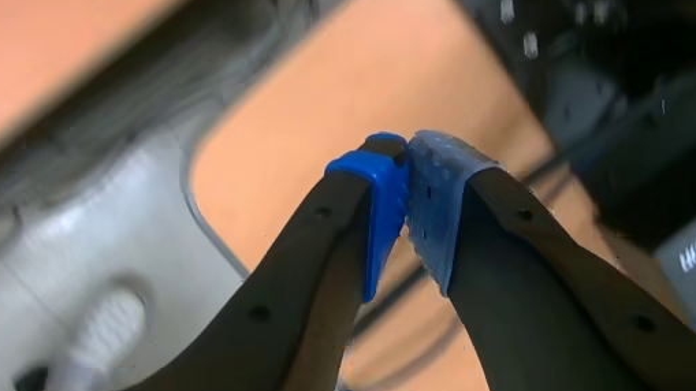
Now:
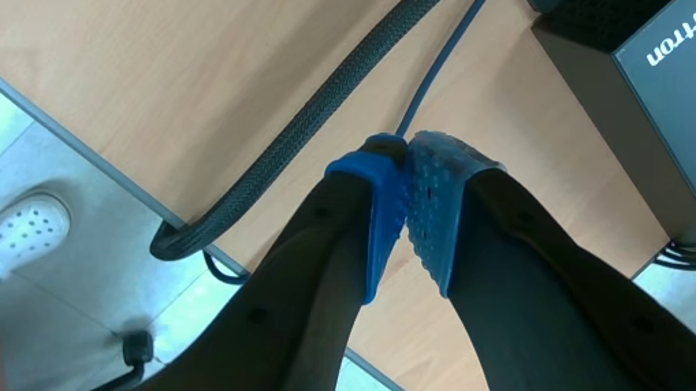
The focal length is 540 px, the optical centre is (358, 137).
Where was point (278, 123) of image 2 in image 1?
[391, 274]
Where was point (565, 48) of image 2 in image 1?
[619, 242]
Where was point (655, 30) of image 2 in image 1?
[688, 239]
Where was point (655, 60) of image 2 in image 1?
[687, 268]
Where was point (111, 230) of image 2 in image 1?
[187, 333]
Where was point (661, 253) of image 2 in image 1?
out of view
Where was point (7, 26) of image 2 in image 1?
[220, 187]
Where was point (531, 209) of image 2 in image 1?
on the gripper
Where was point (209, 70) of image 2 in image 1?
hidden
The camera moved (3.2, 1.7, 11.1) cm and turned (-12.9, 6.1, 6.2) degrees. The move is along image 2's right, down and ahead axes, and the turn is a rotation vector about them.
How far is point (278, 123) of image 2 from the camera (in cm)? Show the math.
Same point in image 1: (391, 274)
Lens distortion: small
Corrected for the turn = (391, 274) rotated by (12.9, -6.1, -6.2) degrees = (341, 148)
Disparity in x = 341 - 278 = 63 px
Pixels from centre = 341 - 358 = -17 px
Depth = (focal length · move right - pixels from centre · move ahead) / disparity = (540 · 3.2 - (-17) · 11.1) / 63 = (1728 - (-188.7)) / 63 = 1916.7 / 63 = 30.4 cm
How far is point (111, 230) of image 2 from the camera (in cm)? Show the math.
Same point in image 1: (187, 333)
Lens distortion: small
Corrected for the turn = (187, 333) rotated by (12.9, -6.1, -6.2) degrees = (149, 228)
Disparity in x = 149 - 111 = 38 px
Pixels from centre = 149 - 358 = -209 px
Depth = (focal length · move right - pixels from centre · move ahead) / disparity = (540 · 3.2 - (-209) · 11.1) / 38 = (1728 - (-2319.9)) / 38 = 4047.9 / 38 = 106.5 cm
